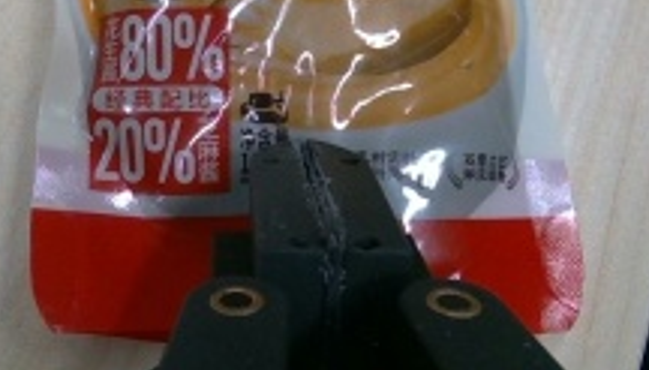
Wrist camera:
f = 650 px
Q: Give the depth of pixel [220, 100] relative to the camera.
A: 10.4cm or so.
Q: How far does pixel [310, 194] lie from the point of view of this shot?
A: I'd estimate 8.6cm.
Q: Find the depth of pixel [133, 254].
A: Estimated at 9.8cm.
Q: Give the depth of pixel [509, 178] relative to the camera.
A: 12.1cm, roughly.
Q: For this image, determine the depth of pixel [238, 16].
A: Close to 11.0cm.
